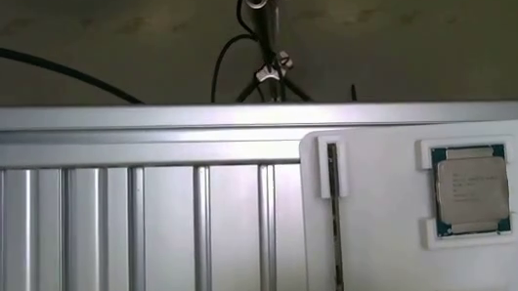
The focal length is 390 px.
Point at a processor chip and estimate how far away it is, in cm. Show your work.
Pixel: (470, 174)
Edges: (468, 147), (474, 233)
Apparent size = √((474 − 468)² + (233 − 147)²) = 86 px
True size ≈ 5.0 cm
Depth = focal length × true size ÷ apparent size = 390 × 5.0 ÷ 86 = 22.7 cm
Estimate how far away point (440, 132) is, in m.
0.235
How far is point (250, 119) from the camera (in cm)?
23.6
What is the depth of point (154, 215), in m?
0.231
